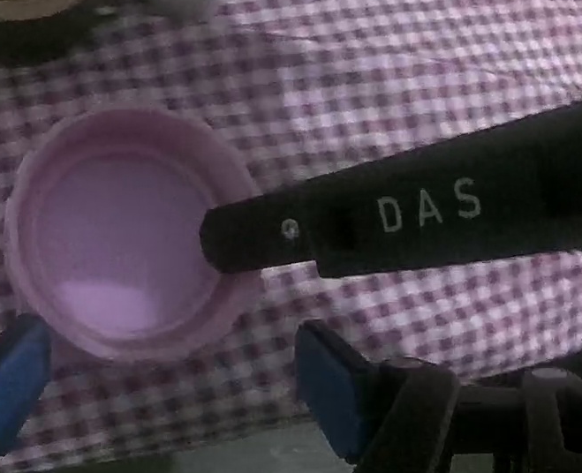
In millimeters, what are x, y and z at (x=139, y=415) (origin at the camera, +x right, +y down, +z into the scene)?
(-41, 51, 179)

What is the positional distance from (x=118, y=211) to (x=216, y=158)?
29mm

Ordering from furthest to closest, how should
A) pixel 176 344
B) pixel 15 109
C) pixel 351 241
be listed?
pixel 15 109, pixel 176 344, pixel 351 241

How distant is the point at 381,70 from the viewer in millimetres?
228

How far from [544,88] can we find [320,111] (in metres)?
0.107

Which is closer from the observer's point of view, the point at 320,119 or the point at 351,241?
the point at 351,241

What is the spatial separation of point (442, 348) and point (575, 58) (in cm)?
15.4

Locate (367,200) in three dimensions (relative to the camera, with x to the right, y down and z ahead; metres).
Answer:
(0.013, -0.006, 0.110)

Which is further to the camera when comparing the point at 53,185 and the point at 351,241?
the point at 53,185

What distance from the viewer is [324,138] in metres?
0.222

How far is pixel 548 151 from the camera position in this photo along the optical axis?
0.082m

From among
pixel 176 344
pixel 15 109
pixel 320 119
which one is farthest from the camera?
pixel 320 119

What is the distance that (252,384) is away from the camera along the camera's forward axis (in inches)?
7.56

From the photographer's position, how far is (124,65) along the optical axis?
202 mm

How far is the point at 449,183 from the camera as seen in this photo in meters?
0.095

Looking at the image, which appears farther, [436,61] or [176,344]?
[436,61]

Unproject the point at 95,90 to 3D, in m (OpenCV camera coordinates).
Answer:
(-0.060, -0.046, 0.196)

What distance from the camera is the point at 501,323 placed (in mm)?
226

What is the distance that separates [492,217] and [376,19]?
17.1cm

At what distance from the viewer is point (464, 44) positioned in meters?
0.255

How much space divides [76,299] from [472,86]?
0.551ft

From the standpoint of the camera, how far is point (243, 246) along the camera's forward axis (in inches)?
5.90
